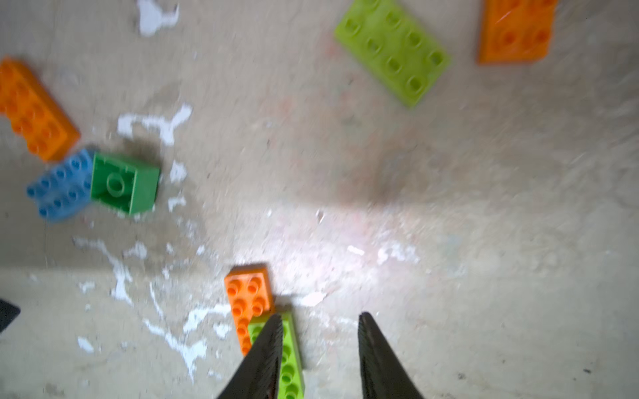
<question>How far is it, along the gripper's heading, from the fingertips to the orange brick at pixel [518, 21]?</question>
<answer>About 85 mm.</answer>
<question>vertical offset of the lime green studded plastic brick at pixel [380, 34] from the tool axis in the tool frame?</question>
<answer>Up 109 mm.</answer>
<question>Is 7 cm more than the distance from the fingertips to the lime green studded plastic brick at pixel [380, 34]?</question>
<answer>No</answer>
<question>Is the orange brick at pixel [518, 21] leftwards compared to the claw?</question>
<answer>No</answer>
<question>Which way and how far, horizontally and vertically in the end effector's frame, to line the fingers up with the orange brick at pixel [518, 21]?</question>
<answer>Right 106 mm / up 114 mm.</answer>
